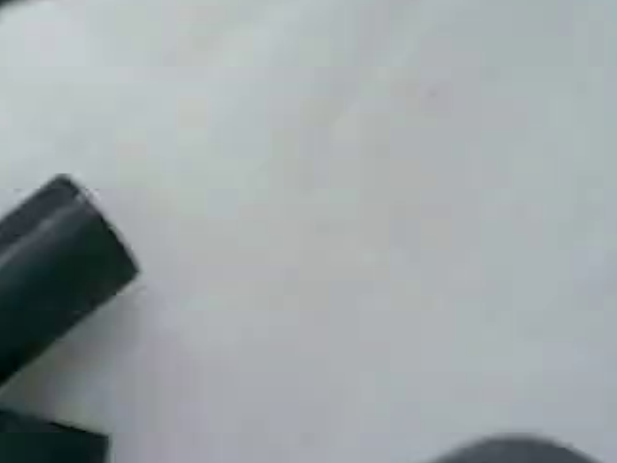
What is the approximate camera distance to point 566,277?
0.989ft

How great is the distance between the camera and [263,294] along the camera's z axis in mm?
281

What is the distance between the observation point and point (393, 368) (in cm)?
29.0

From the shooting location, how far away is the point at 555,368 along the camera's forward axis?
0.30m

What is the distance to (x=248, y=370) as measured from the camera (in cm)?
28.0

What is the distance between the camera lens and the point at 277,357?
0.924 ft

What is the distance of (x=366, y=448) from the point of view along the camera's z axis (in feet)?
0.94

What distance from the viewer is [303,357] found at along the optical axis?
284 mm

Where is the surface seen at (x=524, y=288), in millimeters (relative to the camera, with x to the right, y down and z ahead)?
(73, 19, 299)

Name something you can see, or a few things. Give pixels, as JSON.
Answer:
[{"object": "black sleeve", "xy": [4, 300]}]
